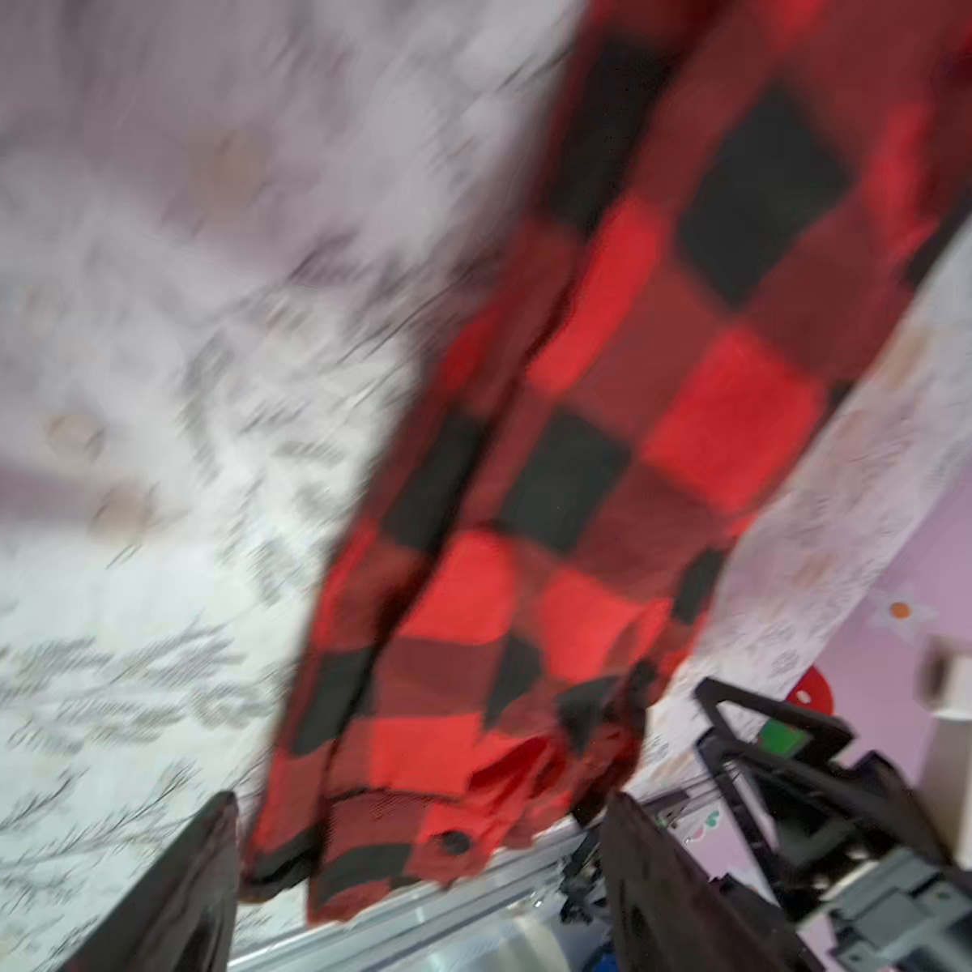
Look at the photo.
If I wanted my jaws lined up with the dark button seen at column 455, row 841, how far would I slide sideways? Reply in plain English. -> Probably 0.013 metres to the right.
how much to move the arm left or right and up or down so it lines up with the shirt seen at column 784, row 143
Reply in plain English. -> 0.082 metres to the right and 0.101 metres up, roughly.
How far does the arm still need to advance before the fingertips are even with the dark button seen at column 455, row 841? Reply in plain English. -> 0.081 metres along the approach axis.
What's the approach-axis offset to the shirt seen at column 784, row 143 from the fingertips? Reply in plain English. -> 0.082 metres ahead.
In image space from the wrist cam, does the gripper go up or down toward the dark button seen at column 455, row 841? Reply in plain English. -> Camera frame says down.
